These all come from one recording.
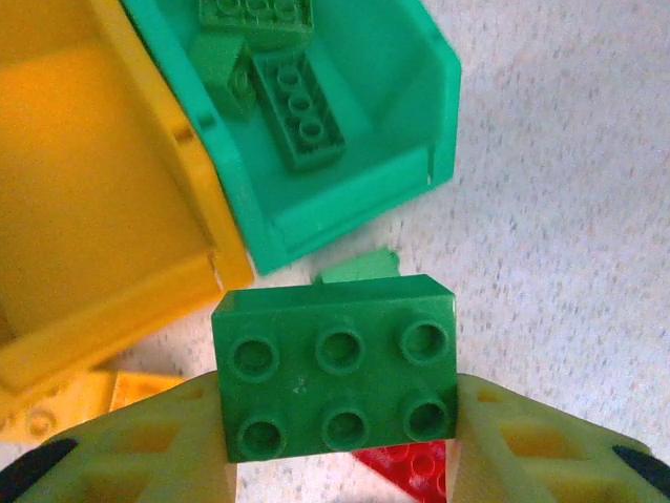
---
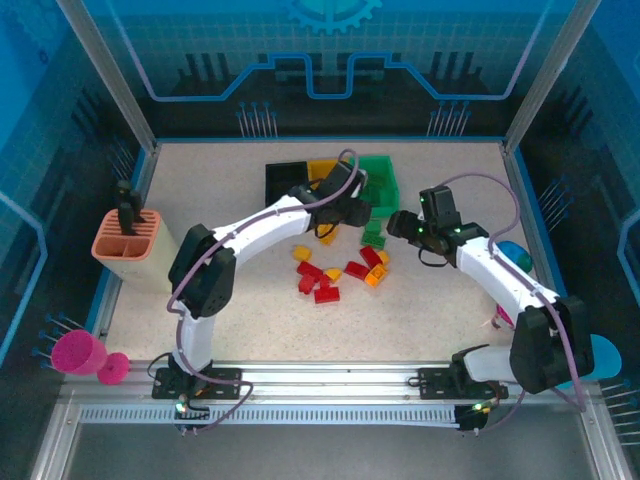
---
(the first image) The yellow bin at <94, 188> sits 213 mm from the camera.
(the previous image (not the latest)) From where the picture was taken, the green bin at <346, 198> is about 199 mm away.
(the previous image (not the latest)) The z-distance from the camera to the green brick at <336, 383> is 83 mm.
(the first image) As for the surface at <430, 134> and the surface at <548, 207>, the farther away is the surface at <548, 207>.
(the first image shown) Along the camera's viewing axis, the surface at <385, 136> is 247 mm out.
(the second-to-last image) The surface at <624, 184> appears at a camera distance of 291 mm.
